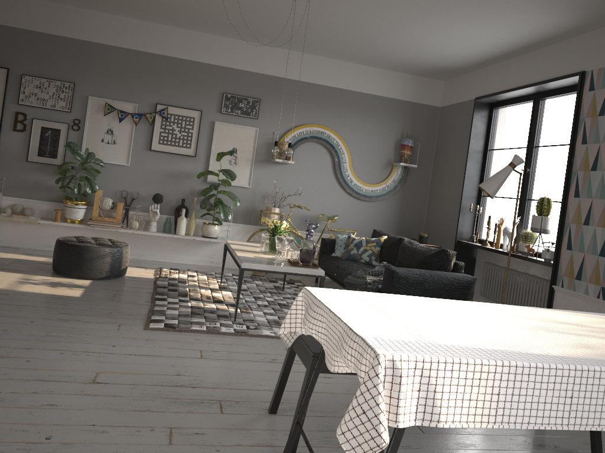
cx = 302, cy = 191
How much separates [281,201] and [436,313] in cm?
522

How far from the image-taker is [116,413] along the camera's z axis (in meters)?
2.47

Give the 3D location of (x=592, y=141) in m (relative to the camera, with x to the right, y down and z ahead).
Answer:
(2.60, -0.45, 4.70)

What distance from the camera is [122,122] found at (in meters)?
6.55

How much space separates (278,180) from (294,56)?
170cm

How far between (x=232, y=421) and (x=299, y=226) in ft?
15.3

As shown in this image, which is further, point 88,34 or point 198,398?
point 88,34

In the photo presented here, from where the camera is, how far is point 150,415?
2497mm

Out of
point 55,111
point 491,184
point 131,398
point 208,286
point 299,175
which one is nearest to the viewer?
point 131,398

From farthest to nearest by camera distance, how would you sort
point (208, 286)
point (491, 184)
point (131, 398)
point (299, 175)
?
point (299, 175)
point (208, 286)
point (491, 184)
point (131, 398)

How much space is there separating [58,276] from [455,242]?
4591 millimetres

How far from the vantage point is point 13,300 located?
13.4 feet

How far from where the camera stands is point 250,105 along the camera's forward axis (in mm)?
6914

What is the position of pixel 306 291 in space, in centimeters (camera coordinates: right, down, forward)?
(2, 39, 204)

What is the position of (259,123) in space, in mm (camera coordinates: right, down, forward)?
(-572, -899, 6978)

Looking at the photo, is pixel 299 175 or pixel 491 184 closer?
pixel 491 184

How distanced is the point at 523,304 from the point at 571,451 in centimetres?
315

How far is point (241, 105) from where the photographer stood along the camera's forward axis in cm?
689

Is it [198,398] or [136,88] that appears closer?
[198,398]

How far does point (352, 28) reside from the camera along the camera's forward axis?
18.8ft

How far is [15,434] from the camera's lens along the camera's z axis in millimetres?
2168

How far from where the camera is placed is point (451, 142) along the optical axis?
714 cm

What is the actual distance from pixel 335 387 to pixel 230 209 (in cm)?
403
